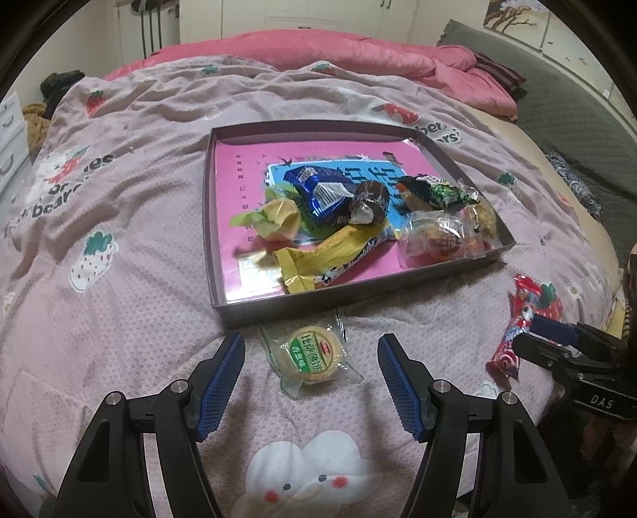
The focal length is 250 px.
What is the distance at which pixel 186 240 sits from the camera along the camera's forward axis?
7.25 inches

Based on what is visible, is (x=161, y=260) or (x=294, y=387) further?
(x=161, y=260)

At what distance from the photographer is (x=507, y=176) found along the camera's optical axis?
1.014 feet

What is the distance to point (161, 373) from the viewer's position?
126 millimetres

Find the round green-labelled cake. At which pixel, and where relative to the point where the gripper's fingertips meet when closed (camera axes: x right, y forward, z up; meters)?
(313, 353), offset (0.000, 0.007, -0.012)

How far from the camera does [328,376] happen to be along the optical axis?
0.135 m

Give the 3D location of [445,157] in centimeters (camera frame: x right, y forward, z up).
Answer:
(18.6, 28.4, 16.2)

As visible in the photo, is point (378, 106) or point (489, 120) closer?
point (378, 106)

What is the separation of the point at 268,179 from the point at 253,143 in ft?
0.243

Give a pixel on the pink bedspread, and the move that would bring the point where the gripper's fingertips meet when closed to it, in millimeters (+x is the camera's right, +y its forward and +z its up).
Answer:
(131,223), offset (-180, 62, 84)

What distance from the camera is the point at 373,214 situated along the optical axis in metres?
0.169

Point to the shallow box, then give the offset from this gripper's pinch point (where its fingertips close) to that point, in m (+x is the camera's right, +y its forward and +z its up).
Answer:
[279, 307], offset (-0.021, 0.017, 0.014)

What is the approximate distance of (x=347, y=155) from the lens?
280 mm

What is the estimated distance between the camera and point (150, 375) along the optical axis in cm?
12.3

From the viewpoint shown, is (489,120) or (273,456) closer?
(273,456)

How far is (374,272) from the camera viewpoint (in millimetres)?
193

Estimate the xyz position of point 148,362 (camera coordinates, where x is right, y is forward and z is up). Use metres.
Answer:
(-0.108, 0.128, -0.058)

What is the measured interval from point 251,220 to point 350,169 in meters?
0.154

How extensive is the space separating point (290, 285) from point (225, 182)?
134 mm

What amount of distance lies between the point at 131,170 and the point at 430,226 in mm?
315
